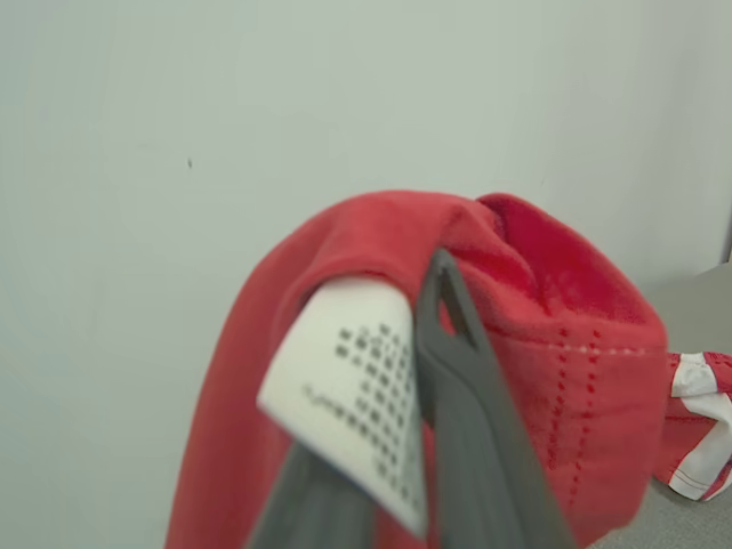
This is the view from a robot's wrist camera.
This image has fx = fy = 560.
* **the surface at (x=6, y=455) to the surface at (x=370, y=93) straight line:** 19.4 inches
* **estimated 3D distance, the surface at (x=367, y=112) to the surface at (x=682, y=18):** 30.3 inches
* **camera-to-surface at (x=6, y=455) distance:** 20.2 inches
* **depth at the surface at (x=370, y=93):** 24.4 inches
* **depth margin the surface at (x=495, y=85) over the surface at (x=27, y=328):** 9.9 inches
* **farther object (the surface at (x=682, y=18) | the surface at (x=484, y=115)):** the surface at (x=682, y=18)
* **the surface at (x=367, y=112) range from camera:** 24.7 inches
